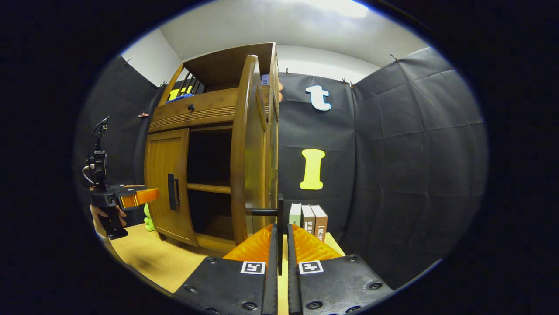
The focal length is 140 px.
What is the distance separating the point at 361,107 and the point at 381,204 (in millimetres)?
811

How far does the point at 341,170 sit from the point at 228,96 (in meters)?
0.876

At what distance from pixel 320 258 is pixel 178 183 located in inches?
19.98

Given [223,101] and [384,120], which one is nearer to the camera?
[223,101]

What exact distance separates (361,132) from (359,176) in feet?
1.201

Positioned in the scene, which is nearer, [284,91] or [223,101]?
[223,101]

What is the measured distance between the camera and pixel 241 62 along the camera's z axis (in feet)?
2.080

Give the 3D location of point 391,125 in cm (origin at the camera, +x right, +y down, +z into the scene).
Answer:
(67.4, -24.1, 62.8)

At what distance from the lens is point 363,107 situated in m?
0.867

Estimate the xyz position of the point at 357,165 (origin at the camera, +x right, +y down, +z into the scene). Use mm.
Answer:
(559, 36, 916)

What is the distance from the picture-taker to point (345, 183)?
0.929 metres

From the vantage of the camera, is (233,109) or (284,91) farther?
(284,91)

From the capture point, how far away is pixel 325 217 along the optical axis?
1.327 feet

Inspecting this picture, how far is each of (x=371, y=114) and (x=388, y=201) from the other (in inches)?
26.22

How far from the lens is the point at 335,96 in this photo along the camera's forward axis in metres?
0.977

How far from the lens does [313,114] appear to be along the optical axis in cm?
95.7

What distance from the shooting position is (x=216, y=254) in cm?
43.4

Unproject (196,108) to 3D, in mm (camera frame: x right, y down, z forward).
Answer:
(-305, -216, 408)

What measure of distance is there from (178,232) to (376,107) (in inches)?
53.28

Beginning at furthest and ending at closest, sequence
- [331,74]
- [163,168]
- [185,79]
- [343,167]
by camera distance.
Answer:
[331,74]
[343,167]
[185,79]
[163,168]

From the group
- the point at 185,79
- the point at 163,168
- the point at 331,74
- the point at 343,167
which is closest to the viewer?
the point at 163,168

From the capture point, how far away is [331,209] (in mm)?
922

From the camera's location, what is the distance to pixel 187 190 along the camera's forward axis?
400 millimetres
